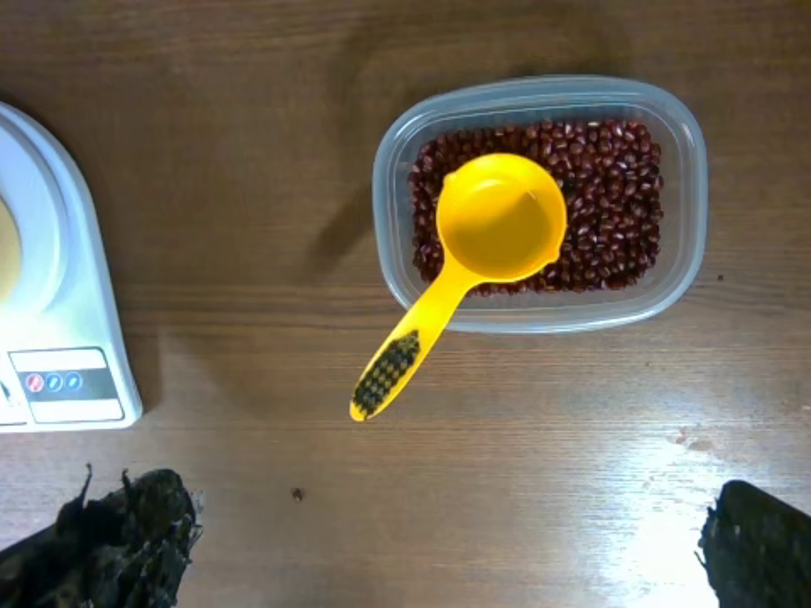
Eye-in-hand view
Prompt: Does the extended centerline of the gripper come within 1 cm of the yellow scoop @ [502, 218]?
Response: Nope.

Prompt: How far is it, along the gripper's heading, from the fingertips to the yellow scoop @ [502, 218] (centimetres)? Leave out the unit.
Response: 19.8

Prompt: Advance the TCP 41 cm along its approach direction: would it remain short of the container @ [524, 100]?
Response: Nope.

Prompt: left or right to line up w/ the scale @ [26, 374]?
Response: left

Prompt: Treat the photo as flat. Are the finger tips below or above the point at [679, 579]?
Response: Above.

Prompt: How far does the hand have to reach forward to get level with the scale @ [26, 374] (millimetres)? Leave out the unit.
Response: 238

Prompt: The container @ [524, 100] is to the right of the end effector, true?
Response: Yep.

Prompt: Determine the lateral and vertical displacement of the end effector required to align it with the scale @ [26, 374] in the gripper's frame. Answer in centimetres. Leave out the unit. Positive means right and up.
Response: -29.0, -12.4

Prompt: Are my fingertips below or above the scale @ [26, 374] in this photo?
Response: Below.

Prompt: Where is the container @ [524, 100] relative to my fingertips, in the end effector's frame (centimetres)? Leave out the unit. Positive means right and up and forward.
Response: 3.1, 5.1, 20.1

